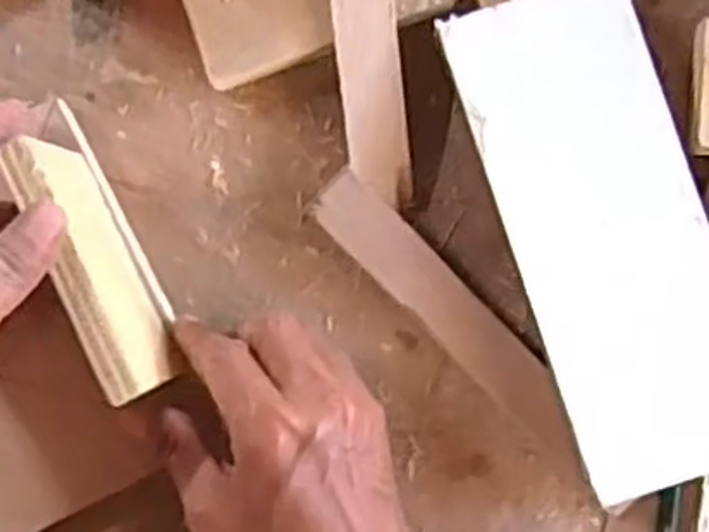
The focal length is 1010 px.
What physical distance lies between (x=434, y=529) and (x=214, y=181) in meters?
0.163

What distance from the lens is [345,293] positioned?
40.2 cm

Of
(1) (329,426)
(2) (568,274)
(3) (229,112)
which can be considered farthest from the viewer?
(3) (229,112)

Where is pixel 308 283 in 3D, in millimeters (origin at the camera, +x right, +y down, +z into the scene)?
(-18, 7, 402)

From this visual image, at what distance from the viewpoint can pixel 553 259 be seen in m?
0.371

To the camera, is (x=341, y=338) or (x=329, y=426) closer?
(x=329, y=426)

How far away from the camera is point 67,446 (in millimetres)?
388

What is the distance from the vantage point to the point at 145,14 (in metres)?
0.413

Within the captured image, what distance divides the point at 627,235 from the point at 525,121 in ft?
0.184

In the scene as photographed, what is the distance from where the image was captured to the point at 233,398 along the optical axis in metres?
0.339

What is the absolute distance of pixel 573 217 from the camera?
0.372 m

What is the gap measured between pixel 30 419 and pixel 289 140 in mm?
149

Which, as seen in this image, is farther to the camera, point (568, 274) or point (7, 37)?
point (7, 37)

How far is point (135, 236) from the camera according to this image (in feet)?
1.312

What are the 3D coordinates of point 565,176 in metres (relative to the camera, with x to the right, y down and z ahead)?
(0.078, -0.033, 0.374)

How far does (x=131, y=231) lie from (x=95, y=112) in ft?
0.169

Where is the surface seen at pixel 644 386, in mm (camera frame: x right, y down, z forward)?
(106, 44, 370)

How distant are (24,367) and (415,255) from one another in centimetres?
15.7

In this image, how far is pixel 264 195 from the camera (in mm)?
405

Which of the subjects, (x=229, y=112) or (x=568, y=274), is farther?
(x=229, y=112)

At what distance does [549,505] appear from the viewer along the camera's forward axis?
0.392 meters

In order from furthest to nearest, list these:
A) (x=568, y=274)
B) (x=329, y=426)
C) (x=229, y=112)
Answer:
(x=229, y=112) → (x=568, y=274) → (x=329, y=426)
